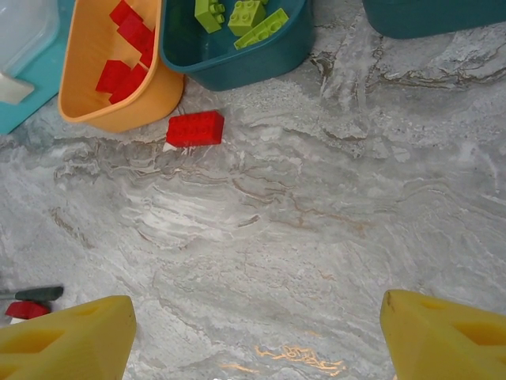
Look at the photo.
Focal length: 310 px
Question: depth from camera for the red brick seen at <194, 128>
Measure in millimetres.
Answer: 335 mm

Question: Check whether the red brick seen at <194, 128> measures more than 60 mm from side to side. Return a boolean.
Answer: False

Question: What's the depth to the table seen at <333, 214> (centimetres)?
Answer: 26.9 cm

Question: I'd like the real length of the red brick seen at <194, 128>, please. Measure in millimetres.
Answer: 66 mm

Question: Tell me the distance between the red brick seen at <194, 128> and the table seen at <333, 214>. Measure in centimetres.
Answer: 17.3 cm

